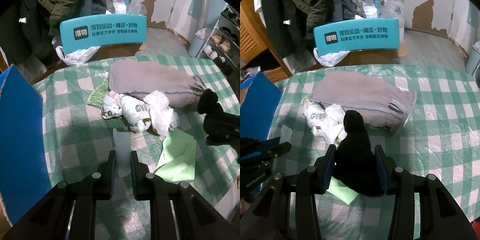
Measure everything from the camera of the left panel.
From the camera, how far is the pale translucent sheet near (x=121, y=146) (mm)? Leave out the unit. 116
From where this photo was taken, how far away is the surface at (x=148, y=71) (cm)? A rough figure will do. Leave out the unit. 20
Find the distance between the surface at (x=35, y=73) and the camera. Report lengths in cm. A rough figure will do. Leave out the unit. 51
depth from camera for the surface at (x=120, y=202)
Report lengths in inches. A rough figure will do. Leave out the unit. 6
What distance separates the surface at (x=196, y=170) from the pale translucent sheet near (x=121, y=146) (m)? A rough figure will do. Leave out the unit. 0.17
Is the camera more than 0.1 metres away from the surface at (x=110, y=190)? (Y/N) N
